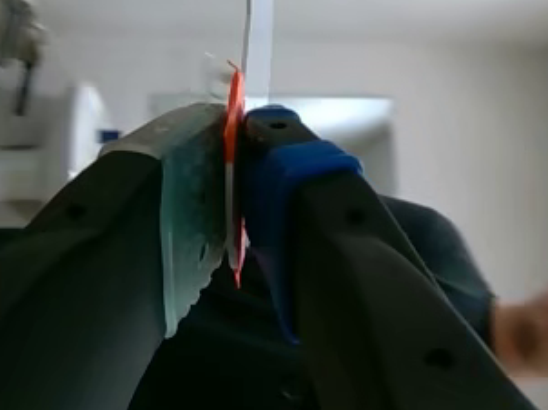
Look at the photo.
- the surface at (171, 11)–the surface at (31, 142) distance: 0.64 m.
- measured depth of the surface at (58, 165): 2.17 m.
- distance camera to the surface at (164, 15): 2.28 m.
